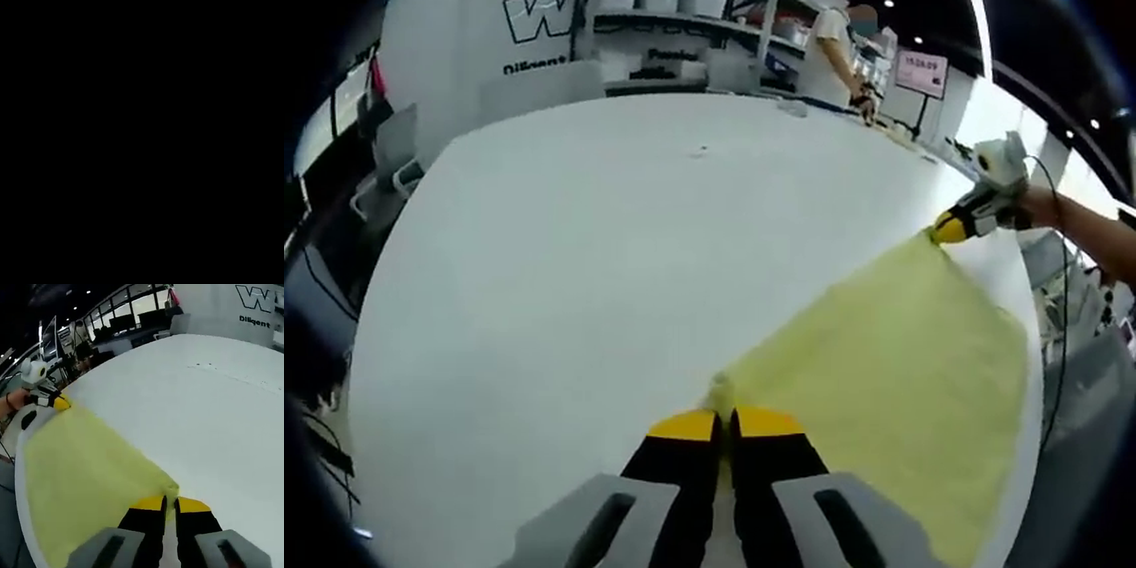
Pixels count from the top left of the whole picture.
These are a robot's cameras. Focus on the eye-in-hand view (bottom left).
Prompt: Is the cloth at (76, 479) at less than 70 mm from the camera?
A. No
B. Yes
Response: A. No

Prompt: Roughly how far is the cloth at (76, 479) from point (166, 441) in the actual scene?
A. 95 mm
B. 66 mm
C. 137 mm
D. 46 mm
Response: C. 137 mm

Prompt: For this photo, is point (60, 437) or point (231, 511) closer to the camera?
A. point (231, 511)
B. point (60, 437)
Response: A. point (231, 511)

